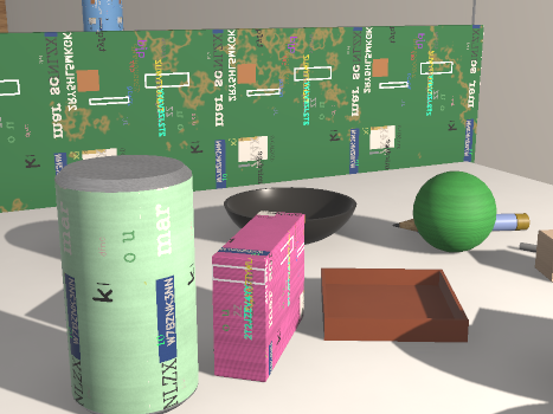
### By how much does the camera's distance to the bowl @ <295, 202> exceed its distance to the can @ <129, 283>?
Just about 14.1 inches.

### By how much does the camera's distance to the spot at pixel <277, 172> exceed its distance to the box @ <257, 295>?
Just about 18.5 inches.

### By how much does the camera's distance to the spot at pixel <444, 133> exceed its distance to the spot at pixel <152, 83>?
Just about 7.0 inches.

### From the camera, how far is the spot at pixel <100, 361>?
The spot at pixel <100, 361> sits about 14.2 inches away.

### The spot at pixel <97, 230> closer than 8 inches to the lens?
No.

